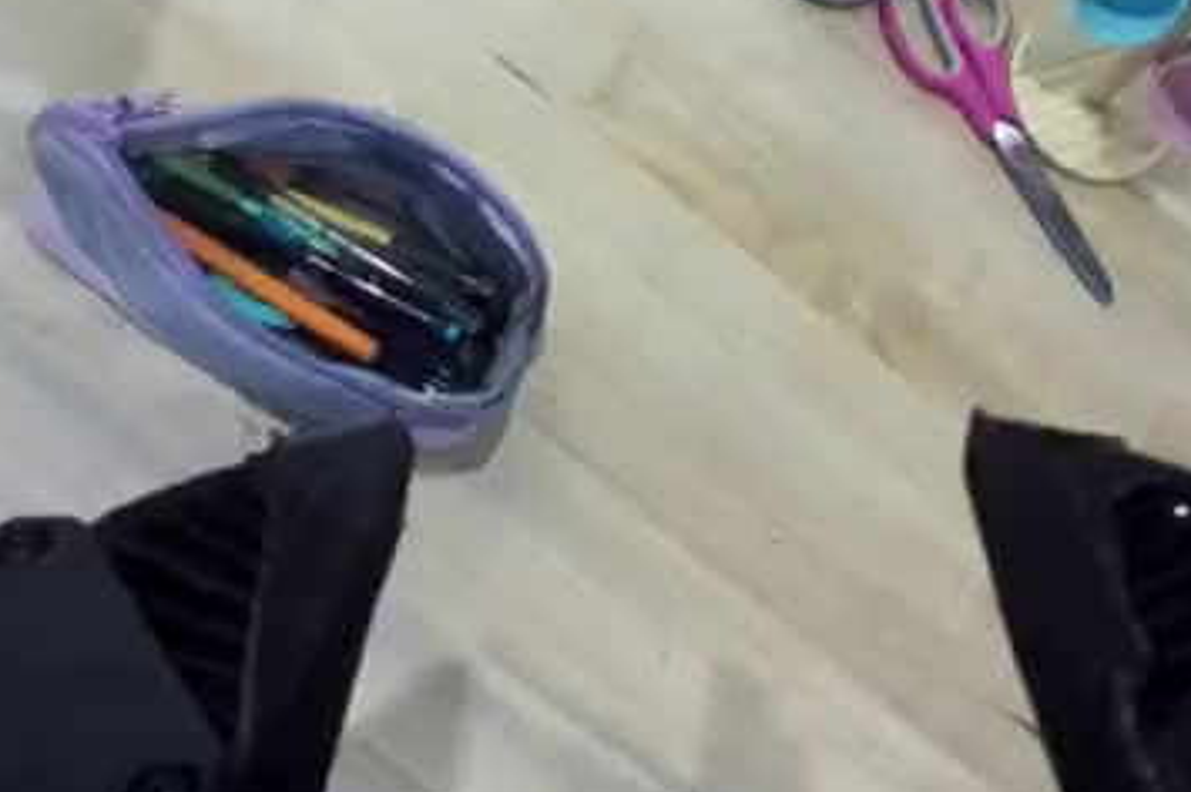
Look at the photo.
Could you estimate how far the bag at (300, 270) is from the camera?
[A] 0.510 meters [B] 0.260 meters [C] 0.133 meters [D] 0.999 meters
[A] 0.510 meters
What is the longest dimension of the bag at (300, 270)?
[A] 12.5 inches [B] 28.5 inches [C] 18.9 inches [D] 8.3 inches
[D] 8.3 inches
